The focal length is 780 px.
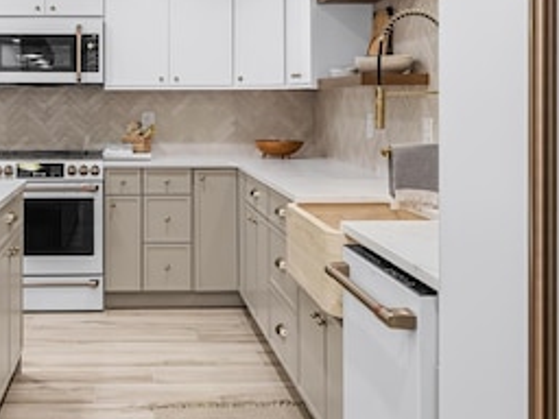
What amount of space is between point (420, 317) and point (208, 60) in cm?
358

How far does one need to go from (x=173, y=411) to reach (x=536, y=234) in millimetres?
2594

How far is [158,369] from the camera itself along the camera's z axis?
374cm

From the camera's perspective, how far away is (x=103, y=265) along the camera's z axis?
472 centimetres

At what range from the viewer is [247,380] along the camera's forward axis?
3654 mm

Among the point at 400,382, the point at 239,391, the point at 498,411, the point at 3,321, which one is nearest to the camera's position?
the point at 498,411

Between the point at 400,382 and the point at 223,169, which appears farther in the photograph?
the point at 223,169

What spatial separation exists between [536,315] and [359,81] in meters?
2.68

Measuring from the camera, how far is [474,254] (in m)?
1.16

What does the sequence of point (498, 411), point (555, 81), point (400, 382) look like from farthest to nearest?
point (400, 382) → point (498, 411) → point (555, 81)

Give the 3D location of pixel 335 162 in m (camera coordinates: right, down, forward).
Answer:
(0.33, -0.30, 4.88)

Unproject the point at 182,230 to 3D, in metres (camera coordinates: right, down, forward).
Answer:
(-0.61, 0.12, 4.79)

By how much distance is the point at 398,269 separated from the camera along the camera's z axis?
5.95ft

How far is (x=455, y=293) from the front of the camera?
125cm

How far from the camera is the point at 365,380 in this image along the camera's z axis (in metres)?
2.06

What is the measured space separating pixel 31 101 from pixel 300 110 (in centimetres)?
187

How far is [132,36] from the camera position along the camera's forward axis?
4.86 metres

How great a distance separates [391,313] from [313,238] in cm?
81

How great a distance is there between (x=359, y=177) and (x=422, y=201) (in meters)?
1.33

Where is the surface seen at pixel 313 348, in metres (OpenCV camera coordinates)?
(0.11, 0.49, 2.94)

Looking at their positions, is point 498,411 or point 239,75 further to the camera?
point 239,75

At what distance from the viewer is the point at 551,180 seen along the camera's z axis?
862 millimetres

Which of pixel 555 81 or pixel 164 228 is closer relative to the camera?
pixel 555 81
